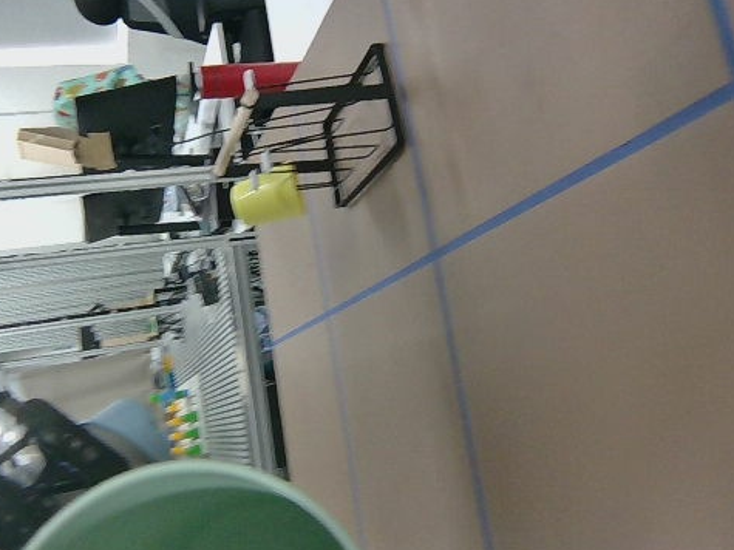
Camera-to-surface at 620,337 range? No need to be exact.
=> 41 centimetres
What depth would a depth sensor at the camera report for the surface at 604,291? No need to be exact.
=> 41 centimetres
Estimate the camera's range to the surface at 663,442. No need to be exact.
=> 39 centimetres
What's the range from the camera to the surface at 540,125? No need to be exact.
=> 45 centimetres
How far away does the surface at 608,495 sit from the point where this was shot? No need to be exact.
=> 43 centimetres
Report the depth value at the surface at 473,178. No need to be exact.
=> 54 centimetres
Could you check if the surface at 495,329 is closer to the camera than 40 centimetres?
=> no
How far is the surface at 495,329 from the surface at 473,178? No need to be exact.
=> 11 centimetres
